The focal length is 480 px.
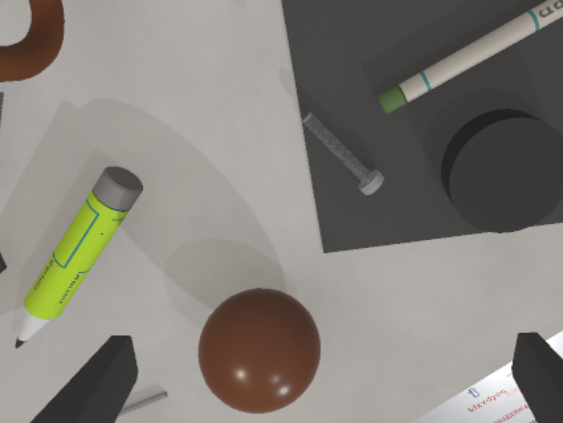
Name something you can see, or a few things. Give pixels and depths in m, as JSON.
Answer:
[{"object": "bolt", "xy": [345, 155], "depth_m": 0.203}, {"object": "cap", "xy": [506, 170], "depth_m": 0.190}, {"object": "pen", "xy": [496, 41], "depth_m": 0.180}, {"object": "ball", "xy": [258, 350], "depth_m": 0.197}, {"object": "marker", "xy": [80, 248], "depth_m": 0.223}]

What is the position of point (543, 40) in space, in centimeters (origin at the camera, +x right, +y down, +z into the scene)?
(10.5, -6.8, 18.5)

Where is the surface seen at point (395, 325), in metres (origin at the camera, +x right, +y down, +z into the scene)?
(0.061, 0.061, 0.247)

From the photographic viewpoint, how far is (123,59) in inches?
8.09

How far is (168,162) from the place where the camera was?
0.22m

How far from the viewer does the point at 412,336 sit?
249 mm

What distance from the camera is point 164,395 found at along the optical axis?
0.900ft

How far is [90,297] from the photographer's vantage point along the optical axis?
0.26 meters

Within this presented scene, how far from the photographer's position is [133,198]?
215 mm

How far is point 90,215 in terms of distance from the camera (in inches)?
8.51

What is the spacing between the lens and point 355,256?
9.16 inches
